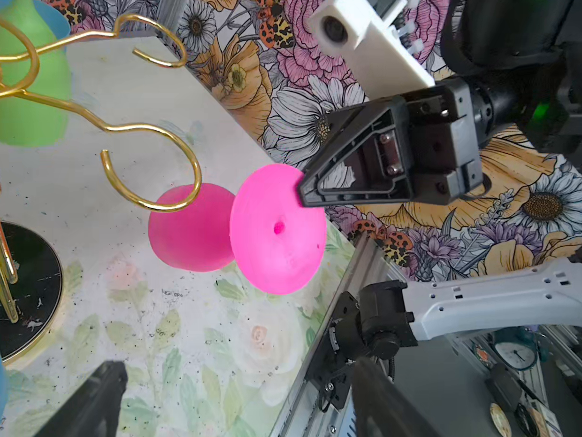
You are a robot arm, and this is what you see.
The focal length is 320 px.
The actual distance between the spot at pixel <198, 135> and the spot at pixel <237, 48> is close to 26.6 cm.
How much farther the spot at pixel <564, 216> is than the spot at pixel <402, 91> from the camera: 43.4 cm.
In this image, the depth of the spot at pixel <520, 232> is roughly 70.8 cm.
